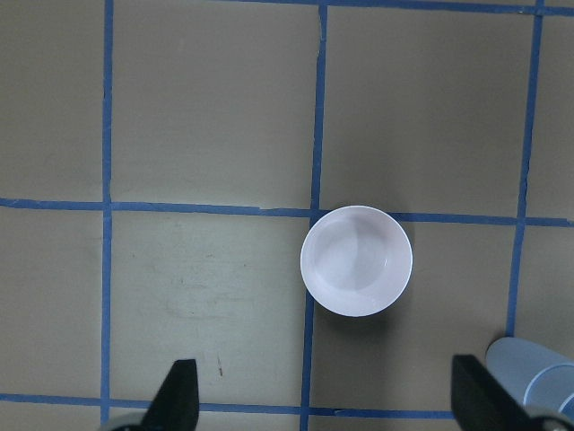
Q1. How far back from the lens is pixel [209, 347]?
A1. 19.6 inches

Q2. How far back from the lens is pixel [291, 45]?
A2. 18.5 inches

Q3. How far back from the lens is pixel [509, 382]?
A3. 16.7 inches

